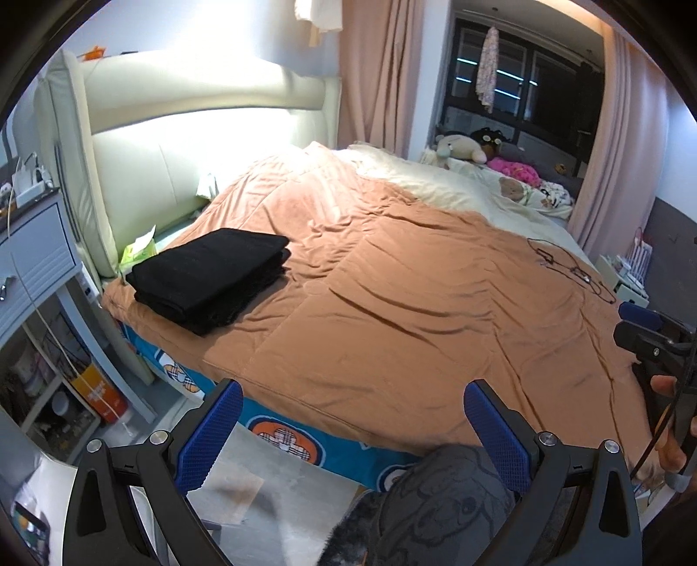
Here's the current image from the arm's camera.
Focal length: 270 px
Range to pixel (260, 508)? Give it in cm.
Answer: It's roughly 50.9 cm from the lens.
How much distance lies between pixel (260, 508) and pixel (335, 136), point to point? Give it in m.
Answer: It's about 1.927 m.
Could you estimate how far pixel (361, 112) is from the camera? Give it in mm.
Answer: It's 1407 mm away.
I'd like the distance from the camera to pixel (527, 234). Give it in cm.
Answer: The camera is 103.8 cm from pixel (527, 234).
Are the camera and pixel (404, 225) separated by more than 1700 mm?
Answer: no
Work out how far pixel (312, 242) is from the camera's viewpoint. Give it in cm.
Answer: The camera is 71.5 cm from pixel (312, 242).
